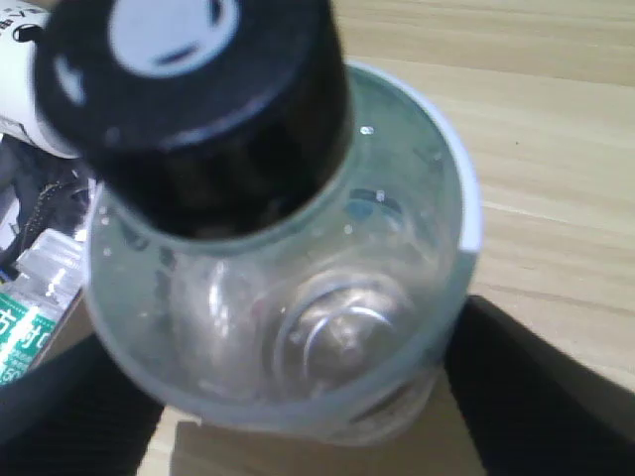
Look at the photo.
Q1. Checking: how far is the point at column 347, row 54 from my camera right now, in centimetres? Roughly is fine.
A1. 29 centimetres or so.

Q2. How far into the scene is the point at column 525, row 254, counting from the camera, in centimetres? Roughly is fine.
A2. The point at column 525, row 254 sits about 22 centimetres away.

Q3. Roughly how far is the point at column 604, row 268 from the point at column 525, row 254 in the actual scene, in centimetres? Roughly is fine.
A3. 3 centimetres or so.

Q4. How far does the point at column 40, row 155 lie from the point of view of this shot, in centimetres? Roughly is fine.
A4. 25 centimetres or so.

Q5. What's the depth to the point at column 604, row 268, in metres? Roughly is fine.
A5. I'd estimate 0.21 metres.

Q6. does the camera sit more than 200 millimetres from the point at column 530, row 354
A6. No

